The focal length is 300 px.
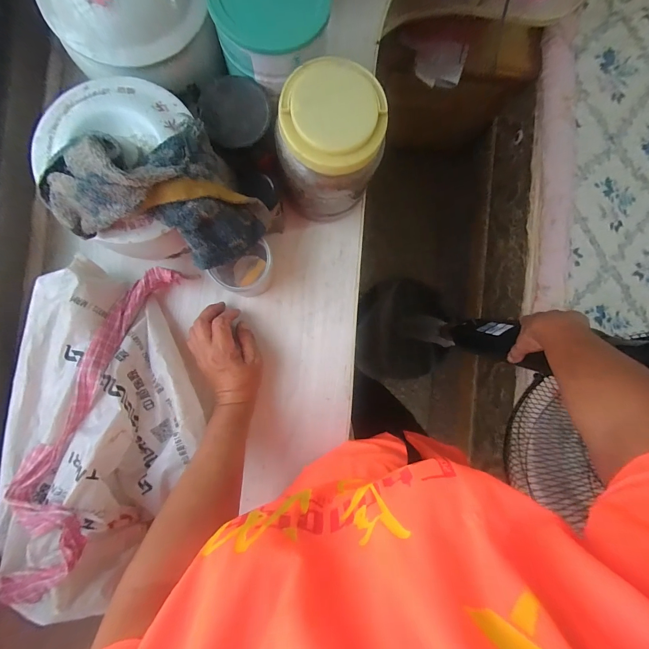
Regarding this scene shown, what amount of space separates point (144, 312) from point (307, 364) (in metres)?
0.246

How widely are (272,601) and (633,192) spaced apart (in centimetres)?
116.6

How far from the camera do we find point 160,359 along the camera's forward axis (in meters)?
0.410

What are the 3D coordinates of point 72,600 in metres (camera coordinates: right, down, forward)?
(-0.264, 0.289, 0.319)

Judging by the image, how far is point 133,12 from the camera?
31.2cm

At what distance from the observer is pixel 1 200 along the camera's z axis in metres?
0.379

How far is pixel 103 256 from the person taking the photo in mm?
458

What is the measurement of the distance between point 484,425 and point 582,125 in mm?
853

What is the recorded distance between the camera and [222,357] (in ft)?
1.308

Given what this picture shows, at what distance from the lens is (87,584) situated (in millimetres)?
334

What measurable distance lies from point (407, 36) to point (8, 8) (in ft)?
2.526

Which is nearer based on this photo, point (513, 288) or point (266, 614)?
point (266, 614)

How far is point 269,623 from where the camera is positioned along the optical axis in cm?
17.2

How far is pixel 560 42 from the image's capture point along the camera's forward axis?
0.752 metres

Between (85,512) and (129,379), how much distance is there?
0.150 m

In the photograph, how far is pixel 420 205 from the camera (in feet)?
3.940

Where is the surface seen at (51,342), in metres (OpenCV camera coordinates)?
(-0.338, 0.022, 0.377)

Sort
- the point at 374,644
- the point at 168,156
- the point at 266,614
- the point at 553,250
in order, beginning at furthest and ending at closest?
the point at 553,250, the point at 168,156, the point at 266,614, the point at 374,644

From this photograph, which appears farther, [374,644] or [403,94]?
[403,94]

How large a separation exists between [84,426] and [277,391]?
240 millimetres

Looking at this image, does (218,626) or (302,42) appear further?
(302,42)

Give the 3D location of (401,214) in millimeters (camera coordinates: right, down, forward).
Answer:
(312, -449, 1239)

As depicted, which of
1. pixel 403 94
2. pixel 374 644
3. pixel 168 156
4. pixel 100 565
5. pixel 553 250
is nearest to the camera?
pixel 374 644
